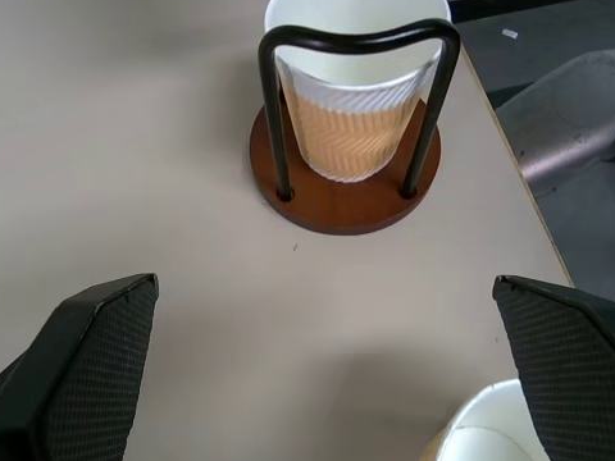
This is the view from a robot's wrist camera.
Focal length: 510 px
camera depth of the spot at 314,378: 0.249 meters
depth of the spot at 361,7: 0.232 meters
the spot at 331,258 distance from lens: 0.274 meters
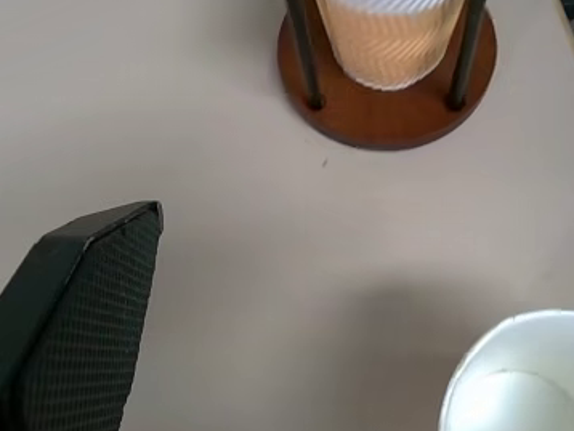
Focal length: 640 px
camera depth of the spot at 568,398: 0.237 meters
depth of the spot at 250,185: 0.300 meters
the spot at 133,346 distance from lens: 0.092 meters
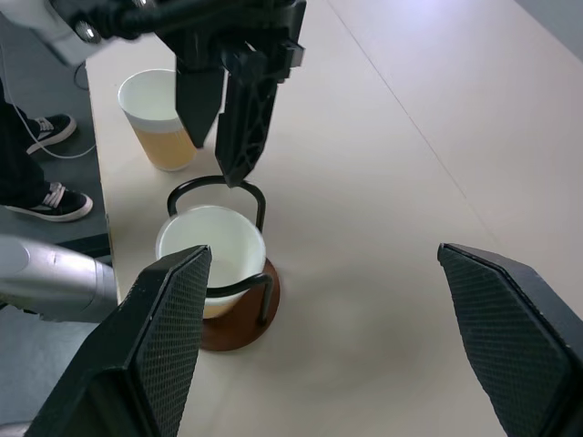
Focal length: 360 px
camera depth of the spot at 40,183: 1.115 meters
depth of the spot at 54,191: 1.147 meters
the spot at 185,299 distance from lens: 0.082 meters
